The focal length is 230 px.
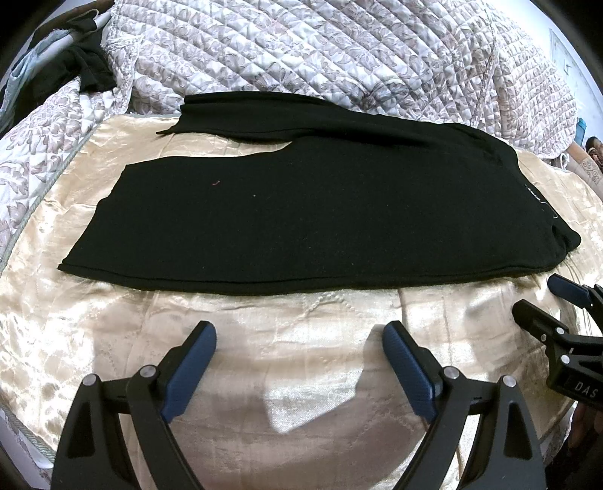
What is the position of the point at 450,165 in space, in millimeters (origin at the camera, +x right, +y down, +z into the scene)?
(181, -111, 214)

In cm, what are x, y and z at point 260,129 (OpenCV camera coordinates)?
(-4.5, -15.8, 25.0)

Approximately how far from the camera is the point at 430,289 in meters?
0.122

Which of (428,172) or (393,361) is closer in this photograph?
(393,361)

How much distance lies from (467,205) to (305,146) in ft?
0.576

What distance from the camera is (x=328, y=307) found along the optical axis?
120 millimetres

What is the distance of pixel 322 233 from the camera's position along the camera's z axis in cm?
14.8

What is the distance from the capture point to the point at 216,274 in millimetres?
130

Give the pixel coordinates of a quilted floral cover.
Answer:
(339, 57)

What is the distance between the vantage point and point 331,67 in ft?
1.000

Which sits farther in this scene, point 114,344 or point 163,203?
point 163,203

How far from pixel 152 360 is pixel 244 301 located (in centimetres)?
6.3

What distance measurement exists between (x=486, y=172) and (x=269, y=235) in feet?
0.954

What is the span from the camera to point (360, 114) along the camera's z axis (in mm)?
292

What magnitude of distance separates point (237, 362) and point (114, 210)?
0.185 m

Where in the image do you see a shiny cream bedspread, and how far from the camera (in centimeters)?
(309, 347), 10.6 centimeters

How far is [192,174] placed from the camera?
200mm

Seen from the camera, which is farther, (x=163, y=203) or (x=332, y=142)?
(x=332, y=142)

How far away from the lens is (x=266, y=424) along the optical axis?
0.081 meters
